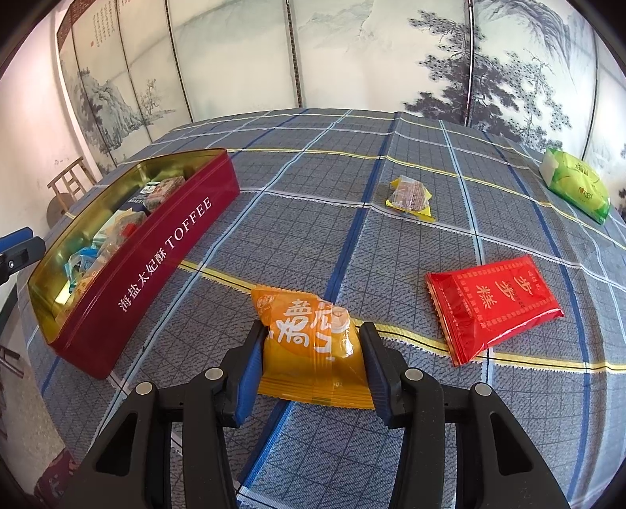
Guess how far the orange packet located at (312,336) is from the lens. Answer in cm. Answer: Approximately 9.4 centimetres
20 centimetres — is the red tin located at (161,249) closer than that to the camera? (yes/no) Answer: Yes
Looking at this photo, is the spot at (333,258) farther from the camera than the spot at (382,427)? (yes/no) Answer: Yes
